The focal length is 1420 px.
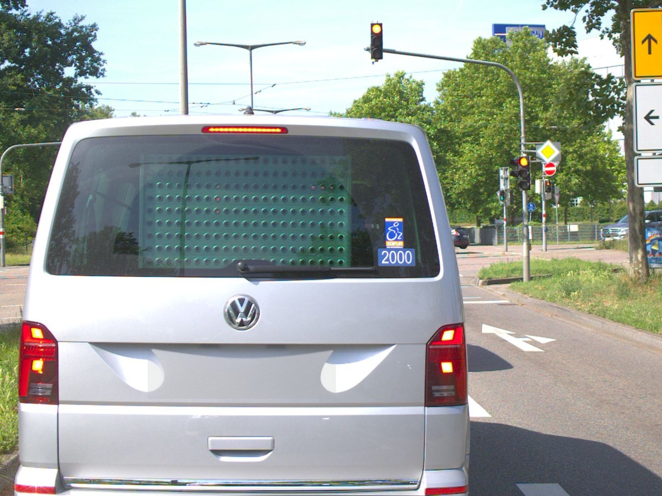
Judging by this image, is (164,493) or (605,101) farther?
(605,101)

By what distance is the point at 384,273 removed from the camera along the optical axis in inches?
212

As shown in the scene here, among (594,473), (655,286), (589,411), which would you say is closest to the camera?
(594,473)

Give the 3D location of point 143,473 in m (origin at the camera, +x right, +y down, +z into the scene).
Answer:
(-0.71, 0.85, 5.37)

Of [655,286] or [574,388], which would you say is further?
[655,286]

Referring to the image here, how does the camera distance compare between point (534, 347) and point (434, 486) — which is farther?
point (534, 347)

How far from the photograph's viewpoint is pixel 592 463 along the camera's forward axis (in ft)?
30.1

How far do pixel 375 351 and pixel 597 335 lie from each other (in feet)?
50.4

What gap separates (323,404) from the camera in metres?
5.39

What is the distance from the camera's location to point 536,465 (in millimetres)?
8967

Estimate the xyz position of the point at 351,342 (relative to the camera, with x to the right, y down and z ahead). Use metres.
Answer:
(0.08, 0.38, 5.68)

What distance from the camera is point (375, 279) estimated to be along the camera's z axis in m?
5.38

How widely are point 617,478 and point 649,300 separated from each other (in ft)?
54.4

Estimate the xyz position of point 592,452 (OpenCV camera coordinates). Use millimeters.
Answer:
(1798, 1396, 9753)

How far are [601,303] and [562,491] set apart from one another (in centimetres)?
1628

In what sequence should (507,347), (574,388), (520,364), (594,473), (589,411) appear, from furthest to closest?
(507,347) > (520,364) > (574,388) > (589,411) > (594,473)

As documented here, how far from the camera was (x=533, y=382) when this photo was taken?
13.9 metres

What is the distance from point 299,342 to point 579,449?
15.1ft

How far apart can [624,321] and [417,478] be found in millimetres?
15857

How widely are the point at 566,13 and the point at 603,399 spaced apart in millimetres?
12304

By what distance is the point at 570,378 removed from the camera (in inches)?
561

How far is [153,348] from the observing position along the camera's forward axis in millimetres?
5388

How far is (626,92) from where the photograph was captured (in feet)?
90.2
